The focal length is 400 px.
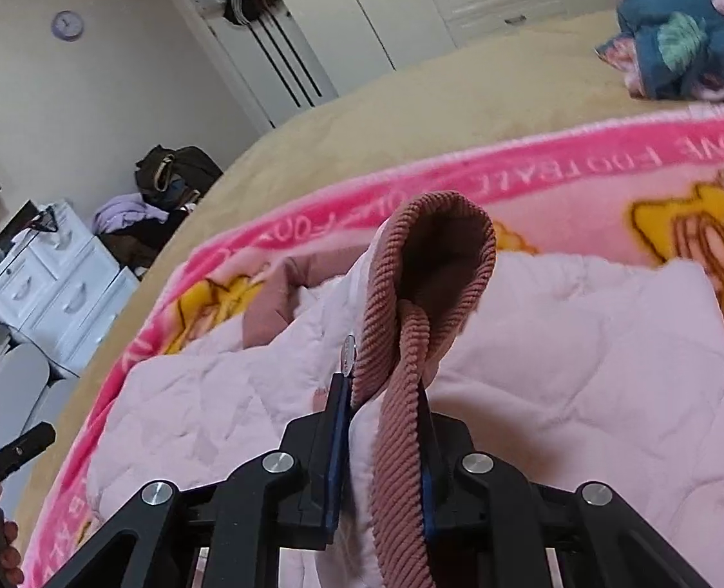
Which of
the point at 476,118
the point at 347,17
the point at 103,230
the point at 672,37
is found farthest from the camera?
the point at 347,17

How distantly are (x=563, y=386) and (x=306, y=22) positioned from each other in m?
2.506

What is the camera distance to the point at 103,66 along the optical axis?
1780 millimetres

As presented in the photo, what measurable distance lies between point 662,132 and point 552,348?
0.379 metres

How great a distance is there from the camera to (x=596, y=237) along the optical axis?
0.300m

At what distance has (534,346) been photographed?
0.668ft

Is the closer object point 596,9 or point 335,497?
point 335,497

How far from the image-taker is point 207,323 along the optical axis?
0.519 meters

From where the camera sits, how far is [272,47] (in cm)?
265.1

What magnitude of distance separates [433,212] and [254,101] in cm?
346.0

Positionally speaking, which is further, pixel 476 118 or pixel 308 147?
pixel 308 147

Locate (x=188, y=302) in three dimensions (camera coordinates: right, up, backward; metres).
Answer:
(-0.257, -0.013, -0.547)

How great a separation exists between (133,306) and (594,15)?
1.640 meters

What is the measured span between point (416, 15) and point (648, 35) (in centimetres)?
192.0

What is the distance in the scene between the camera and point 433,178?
501 mm

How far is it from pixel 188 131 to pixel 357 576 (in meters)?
2.938

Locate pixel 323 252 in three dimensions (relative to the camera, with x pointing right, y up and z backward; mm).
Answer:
(-44, 47, -444)

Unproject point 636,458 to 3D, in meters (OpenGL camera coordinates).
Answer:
(0.123, -0.075, -0.136)

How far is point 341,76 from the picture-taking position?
221.3 cm

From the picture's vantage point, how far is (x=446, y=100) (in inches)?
31.48

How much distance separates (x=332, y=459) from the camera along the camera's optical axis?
0.082m

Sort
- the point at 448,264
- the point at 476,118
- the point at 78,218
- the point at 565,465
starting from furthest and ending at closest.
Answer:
1. the point at 78,218
2. the point at 476,118
3. the point at 565,465
4. the point at 448,264

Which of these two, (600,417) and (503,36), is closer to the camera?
(600,417)
